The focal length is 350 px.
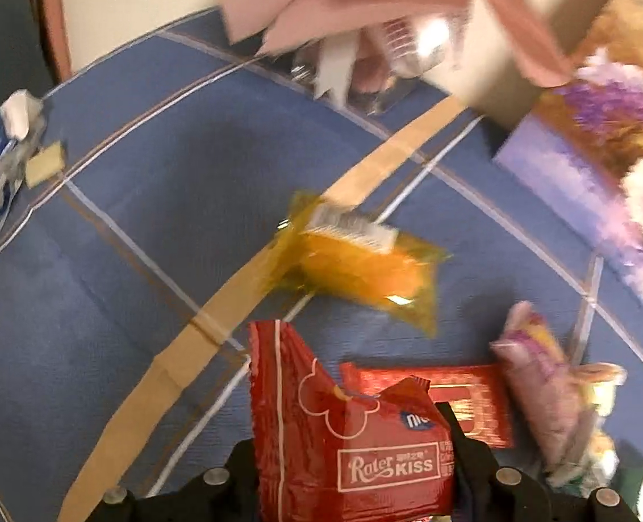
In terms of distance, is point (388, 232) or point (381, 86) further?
point (381, 86)

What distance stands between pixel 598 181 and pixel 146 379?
411 millimetres

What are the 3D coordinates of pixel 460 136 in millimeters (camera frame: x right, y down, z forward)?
(144, -139, 337)

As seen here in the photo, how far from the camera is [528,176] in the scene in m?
0.31

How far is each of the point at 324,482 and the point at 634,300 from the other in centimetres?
40.7

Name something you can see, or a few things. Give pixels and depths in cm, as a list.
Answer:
- yellow cake pack (366,267): 19.4 cm
- red Rater Kiss snack bag (343,454): 6.9 cm
- flat red packet (474,403): 19.0 cm

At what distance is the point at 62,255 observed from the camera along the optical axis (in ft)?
0.68

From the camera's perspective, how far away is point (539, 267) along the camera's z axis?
0.870ft

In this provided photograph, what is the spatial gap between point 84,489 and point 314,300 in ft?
0.63

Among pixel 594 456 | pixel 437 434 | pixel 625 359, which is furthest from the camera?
pixel 625 359

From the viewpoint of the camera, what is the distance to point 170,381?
0.18 metres

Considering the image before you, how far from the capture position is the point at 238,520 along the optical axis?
0.198ft

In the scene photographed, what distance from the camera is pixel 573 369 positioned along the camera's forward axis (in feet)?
0.71

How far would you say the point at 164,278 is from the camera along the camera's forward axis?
0.694ft

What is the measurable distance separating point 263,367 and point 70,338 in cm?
18.3

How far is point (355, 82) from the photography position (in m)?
0.32

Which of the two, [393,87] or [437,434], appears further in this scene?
[393,87]

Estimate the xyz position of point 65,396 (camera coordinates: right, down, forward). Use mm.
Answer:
(-163, 74, 163)
